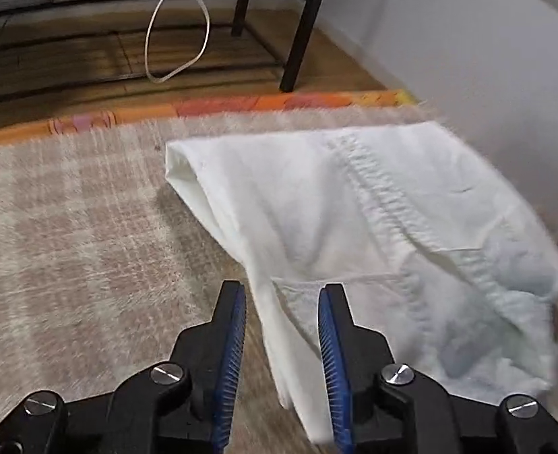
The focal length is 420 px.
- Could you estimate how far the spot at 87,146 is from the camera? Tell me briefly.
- The estimated depth of the spot at 87,146 from the camera is 27.2 cm.
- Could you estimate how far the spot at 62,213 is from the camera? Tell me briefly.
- The estimated depth of the spot at 62,213 from the camera is 23.2 cm.
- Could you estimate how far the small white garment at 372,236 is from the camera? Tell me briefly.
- The estimated depth of the small white garment at 372,236 from the camera is 26.0 cm.
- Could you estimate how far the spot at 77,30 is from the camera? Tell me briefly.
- The estimated depth of the spot at 77,30 from the camera is 90.9 cm.
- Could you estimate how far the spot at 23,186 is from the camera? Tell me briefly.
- The estimated depth of the spot at 23,186 from the camera is 23.4 cm.
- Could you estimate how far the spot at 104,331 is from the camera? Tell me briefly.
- The estimated depth of the spot at 104,331 from the camera is 19.6 cm.
